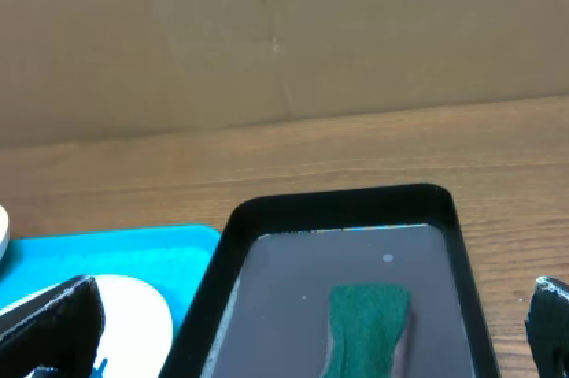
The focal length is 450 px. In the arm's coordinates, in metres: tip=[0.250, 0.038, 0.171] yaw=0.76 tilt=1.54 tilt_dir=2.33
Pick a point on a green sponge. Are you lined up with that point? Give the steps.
Green sponge: at (369, 310)
Spot straight below the gripper: below the image
Error right in the image ≈ 0.009 m
Error up in the image ≈ 0.135 m
Image right, in the arm's axes = (cos(yaw), sin(yaw)) = (cos(0.76), sin(0.76)) = (0.725, 0.689)
Image up, in the arm's axes = (-sin(yaw), cos(yaw)) = (-0.689, 0.725)
Move = error right * image right + error up * image up = 0.009 * (0.725, 0.689) + 0.135 * (-0.689, 0.725) = (-0.086, 0.104) m
Goal = tip + move = (0.250, 0.038) + (-0.086, 0.104) = (0.164, 0.142) m
Distance to move = sqrt((-0.086)^2 + 0.104^2) = 0.135 m
Lined up (within 0.02 m)? 0.135 >= 0.02, so no
